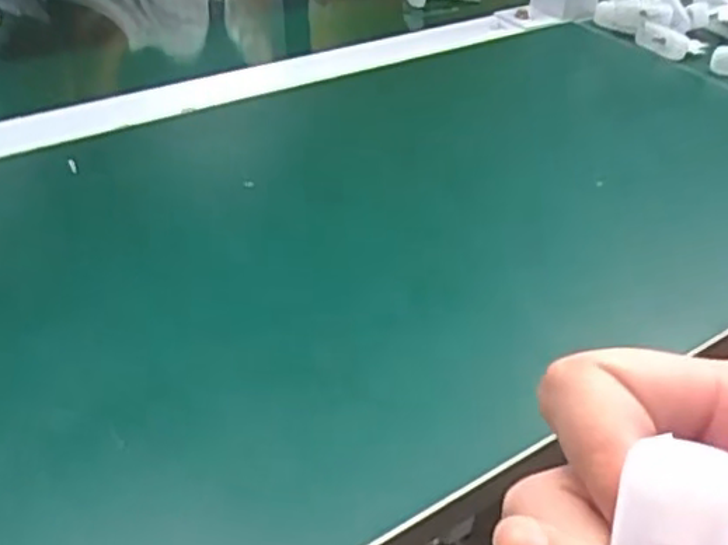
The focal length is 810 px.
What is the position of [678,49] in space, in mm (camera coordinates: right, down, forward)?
(228, -163, 591)

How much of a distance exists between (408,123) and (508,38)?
0.361 feet

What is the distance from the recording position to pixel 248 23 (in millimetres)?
1200

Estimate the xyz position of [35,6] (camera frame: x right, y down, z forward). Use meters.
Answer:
(-0.487, -0.396, 1.181)

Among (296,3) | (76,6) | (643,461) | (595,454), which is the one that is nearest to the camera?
(643,461)

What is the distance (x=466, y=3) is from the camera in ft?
2.24

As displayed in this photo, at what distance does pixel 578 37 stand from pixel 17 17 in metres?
0.92

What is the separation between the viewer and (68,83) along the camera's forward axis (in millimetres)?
1331

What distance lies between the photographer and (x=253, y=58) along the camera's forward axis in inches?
51.91

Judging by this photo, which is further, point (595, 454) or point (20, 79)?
point (20, 79)

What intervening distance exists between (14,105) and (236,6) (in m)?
0.44

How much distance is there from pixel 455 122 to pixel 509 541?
0.48 metres

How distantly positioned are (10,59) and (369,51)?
0.89 metres

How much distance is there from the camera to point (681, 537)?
0.433 feet

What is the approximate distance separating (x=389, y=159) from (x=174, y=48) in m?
0.84

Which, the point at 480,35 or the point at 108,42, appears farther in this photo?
the point at 108,42

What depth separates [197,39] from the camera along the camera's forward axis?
1.28 metres

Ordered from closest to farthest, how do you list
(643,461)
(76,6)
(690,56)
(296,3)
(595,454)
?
(643,461)
(595,454)
(690,56)
(296,3)
(76,6)

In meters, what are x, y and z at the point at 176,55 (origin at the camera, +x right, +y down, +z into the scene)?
(-0.314, -0.363, 1.335)

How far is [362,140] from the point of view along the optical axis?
0.57 m

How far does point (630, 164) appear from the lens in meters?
0.59

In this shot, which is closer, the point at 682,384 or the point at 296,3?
the point at 682,384

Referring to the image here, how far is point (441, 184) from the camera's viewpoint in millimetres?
602
